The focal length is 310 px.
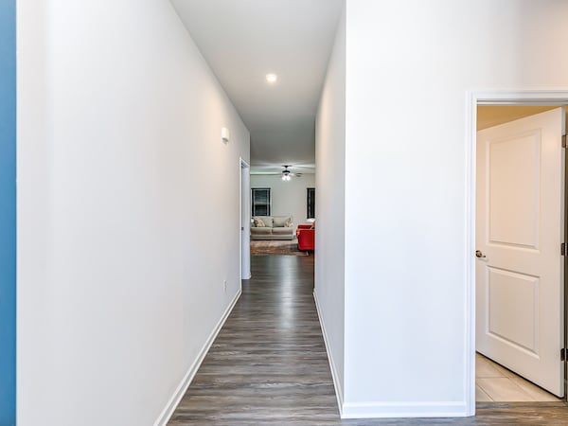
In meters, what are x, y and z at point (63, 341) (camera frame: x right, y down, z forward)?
(-0.75, 0.44, 1.04)

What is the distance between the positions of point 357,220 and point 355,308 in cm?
54

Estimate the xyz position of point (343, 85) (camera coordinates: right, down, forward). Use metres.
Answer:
(0.38, -0.81, 1.96)

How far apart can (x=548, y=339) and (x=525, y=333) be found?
0.49 ft

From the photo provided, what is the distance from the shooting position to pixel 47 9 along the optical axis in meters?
0.96

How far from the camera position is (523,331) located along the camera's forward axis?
226 cm

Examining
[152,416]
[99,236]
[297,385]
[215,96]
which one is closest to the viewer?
[99,236]

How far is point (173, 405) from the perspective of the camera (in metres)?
1.92

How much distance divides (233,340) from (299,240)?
589 centimetres

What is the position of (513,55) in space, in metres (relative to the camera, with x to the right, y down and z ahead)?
(1.37, -0.94, 1.85)

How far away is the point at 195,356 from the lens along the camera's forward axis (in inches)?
93.9

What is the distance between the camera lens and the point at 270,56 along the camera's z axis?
2665mm

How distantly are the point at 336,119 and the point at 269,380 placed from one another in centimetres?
199

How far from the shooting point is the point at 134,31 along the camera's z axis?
1.51 m

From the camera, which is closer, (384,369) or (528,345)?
(384,369)

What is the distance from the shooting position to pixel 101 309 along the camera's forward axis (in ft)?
4.09

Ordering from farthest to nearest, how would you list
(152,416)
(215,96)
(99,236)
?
(215,96)
(152,416)
(99,236)

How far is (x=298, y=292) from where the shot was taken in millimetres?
4592

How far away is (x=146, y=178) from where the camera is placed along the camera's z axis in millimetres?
1626

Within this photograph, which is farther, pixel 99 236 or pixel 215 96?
pixel 215 96

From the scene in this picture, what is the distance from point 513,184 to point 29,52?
283 cm

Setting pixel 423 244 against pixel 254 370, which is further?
pixel 254 370

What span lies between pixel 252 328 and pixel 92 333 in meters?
2.23
